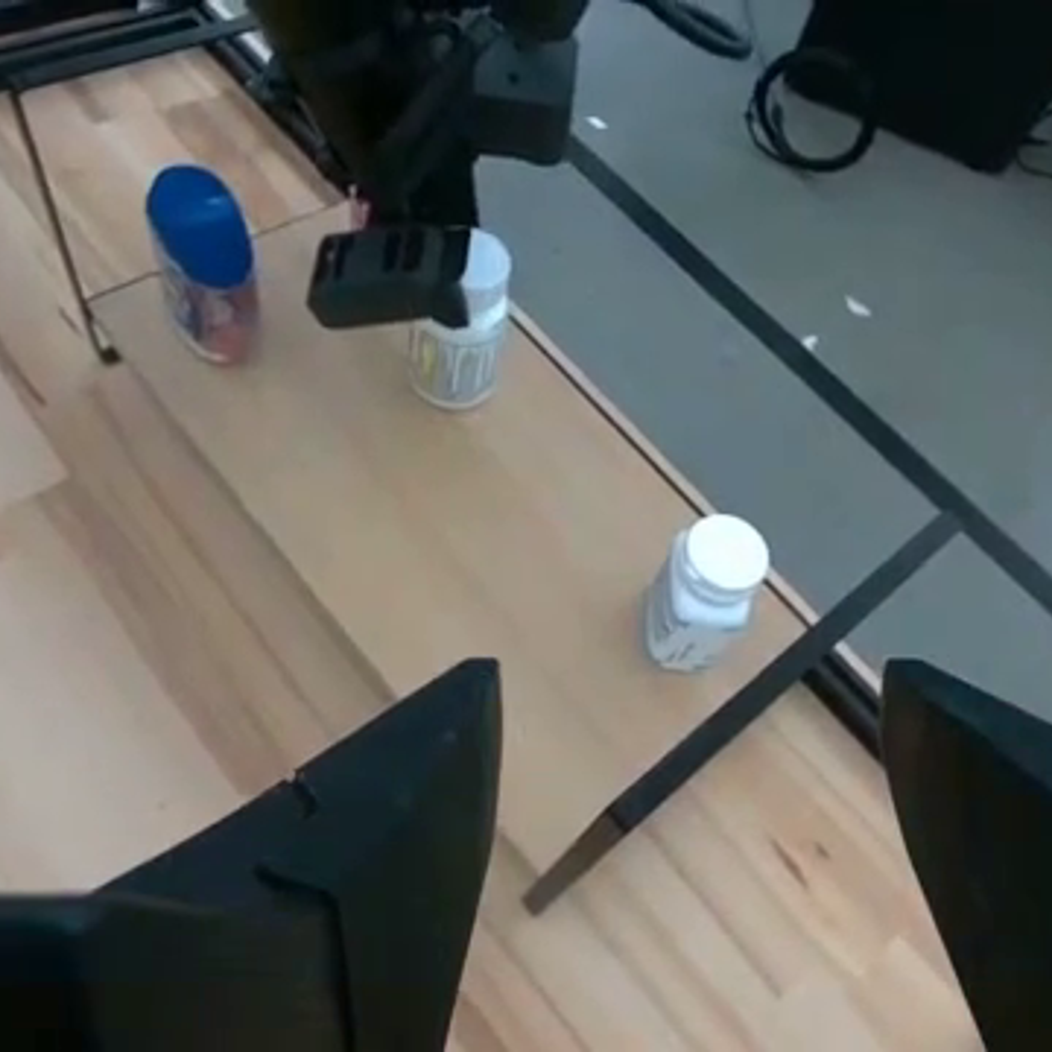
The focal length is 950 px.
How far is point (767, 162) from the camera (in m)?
2.185
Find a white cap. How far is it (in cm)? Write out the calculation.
Location: (492, 273)
Edge pixels: (477, 315), (495, 238)
Size in the image = √((495 − 477)² + (315 − 238)²) = 79 px
Actual size ≈ 3.9 cm
Depth = focal length × actual size ÷ size in the image = 950 × 3.9 ÷ 79 = 46.9 cm
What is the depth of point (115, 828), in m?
0.432
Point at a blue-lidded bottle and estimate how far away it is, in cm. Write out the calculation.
Location: (194, 217)
Edge pixels: (183, 164), (231, 363)
Size in the image = √((231 − 183)² + (363 − 164)²) = 205 px
Actual size ≈ 10.2 cm
Depth = focal length × actual size ÷ size in the image = 950 × 10.2 ÷ 205 = 47.3 cm
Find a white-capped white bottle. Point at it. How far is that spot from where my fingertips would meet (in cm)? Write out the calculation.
Where the fingertips would meet: pixel (702, 694), depth ≈ 10.9 cm
White-capped white bottle: pixel (699, 600), depth ≈ 43.3 cm
Forward = object depth − fingertip depth = 43.3 − 10.9 = 32.4 cm
Right of the fingertips ≈ 3.0 cm
Down from the fingertips ≈ 1.2 cm
Distance = √(forward² + right² + down²) = √(32.4² + 3.0² + 1.2²) = 32.6 cm
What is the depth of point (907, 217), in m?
2.186
